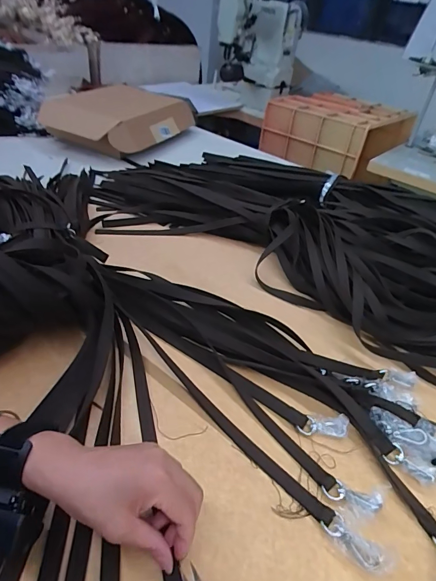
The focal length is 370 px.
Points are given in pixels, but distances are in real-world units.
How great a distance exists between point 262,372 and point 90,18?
1919 mm

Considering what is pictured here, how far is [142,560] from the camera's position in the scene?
0.321 m

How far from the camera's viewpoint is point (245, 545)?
0.339 metres

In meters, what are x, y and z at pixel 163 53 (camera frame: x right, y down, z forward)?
(-0.267, -1.159, 1.830)

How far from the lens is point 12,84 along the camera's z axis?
1.087 metres

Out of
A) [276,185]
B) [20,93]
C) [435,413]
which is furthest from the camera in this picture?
[20,93]

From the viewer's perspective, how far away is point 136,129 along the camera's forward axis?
3.274 ft

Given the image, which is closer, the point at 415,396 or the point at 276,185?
the point at 415,396

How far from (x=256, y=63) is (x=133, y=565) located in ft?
5.919

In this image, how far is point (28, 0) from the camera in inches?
62.54

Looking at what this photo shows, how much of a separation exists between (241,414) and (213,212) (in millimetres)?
444

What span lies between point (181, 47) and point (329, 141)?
3.225 ft

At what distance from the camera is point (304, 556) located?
339 mm

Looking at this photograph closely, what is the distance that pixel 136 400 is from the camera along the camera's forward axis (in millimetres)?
451

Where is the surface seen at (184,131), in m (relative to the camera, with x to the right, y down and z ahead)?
(-0.109, -0.520, 1.224)

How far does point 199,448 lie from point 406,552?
217 millimetres

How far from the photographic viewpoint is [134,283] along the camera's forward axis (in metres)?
0.564

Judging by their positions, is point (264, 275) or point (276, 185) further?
point (276, 185)

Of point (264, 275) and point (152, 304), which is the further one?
point (264, 275)

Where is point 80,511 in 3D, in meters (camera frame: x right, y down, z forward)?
(-0.104, 0.168, 0.284)

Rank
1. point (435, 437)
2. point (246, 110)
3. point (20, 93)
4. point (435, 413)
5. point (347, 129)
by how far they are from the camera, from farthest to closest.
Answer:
point (246, 110)
point (347, 129)
point (20, 93)
point (435, 413)
point (435, 437)

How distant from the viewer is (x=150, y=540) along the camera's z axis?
0.983 feet

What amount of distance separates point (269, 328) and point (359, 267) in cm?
20.2
